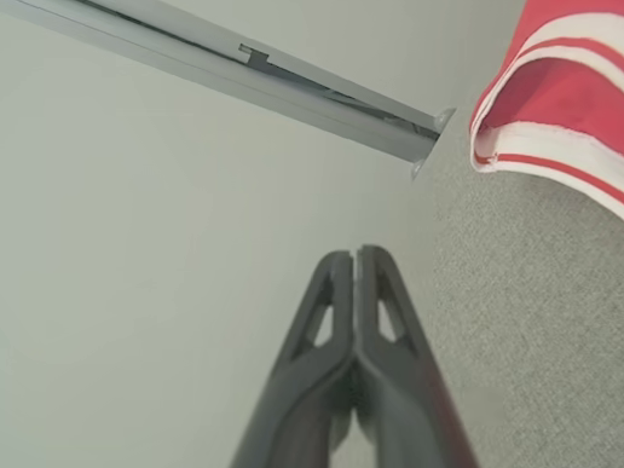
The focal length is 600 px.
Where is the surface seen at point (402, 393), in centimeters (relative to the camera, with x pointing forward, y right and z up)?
(7.3, 1.1, -1.9)

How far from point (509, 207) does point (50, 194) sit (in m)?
0.65

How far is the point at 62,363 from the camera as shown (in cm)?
93.6

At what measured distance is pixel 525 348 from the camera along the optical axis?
0.26 meters

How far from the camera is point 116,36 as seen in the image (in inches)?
26.87

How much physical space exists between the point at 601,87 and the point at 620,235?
2.51 inches

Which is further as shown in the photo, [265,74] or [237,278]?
[237,278]

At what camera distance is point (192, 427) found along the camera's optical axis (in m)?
1.02

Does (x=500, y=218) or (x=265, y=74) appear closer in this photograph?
(x=500, y=218)

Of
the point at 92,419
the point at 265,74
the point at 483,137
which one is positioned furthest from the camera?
the point at 92,419

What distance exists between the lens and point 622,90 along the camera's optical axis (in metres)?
0.18

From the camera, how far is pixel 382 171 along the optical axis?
0.78m

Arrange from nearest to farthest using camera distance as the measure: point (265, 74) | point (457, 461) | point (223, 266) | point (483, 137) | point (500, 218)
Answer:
point (457, 461), point (483, 137), point (500, 218), point (265, 74), point (223, 266)

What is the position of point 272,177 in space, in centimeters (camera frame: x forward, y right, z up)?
(78.2, -5.3, 7.7)

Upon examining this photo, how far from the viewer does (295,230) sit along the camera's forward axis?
827mm

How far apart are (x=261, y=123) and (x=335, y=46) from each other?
13.2 centimetres

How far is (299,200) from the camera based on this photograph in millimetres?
801

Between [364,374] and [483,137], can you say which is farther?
[483,137]

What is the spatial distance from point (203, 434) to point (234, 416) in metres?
0.07

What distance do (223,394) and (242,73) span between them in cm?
53.2

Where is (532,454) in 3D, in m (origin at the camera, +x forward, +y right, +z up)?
(0.238, 0.088, -0.088)

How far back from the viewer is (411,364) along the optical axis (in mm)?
79

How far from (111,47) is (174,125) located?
0.11 meters
